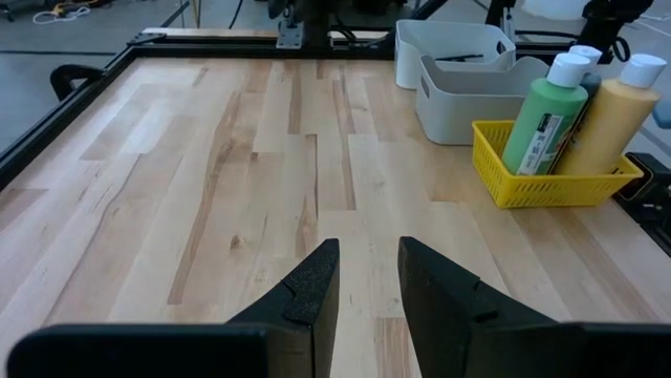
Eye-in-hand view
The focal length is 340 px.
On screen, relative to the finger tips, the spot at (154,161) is higher.
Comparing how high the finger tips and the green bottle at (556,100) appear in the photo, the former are lower.
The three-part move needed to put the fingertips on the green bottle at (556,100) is 187mm to the right, 30mm up and 220mm forward.
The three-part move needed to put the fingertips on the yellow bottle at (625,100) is 255mm to the right, 29mm up and 226mm forward.
